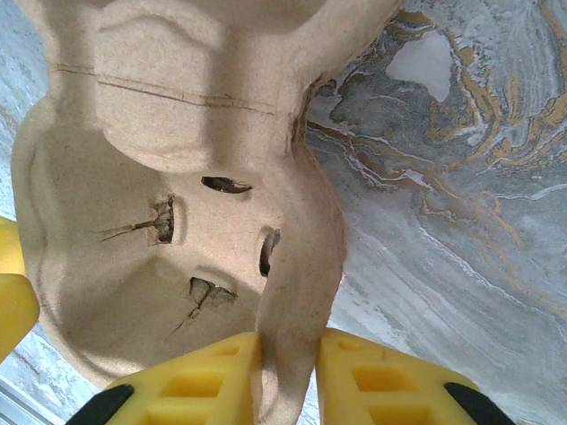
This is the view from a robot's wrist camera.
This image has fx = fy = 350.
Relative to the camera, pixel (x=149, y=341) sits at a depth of 0.12 metres.
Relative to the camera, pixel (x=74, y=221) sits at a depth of 0.11 metres.
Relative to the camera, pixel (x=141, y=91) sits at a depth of 0.08 metres.
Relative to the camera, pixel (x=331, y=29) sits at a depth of 0.07 metres.
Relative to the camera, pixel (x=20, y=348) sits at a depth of 0.23 metres.
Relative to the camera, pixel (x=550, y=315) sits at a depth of 0.12 metres.
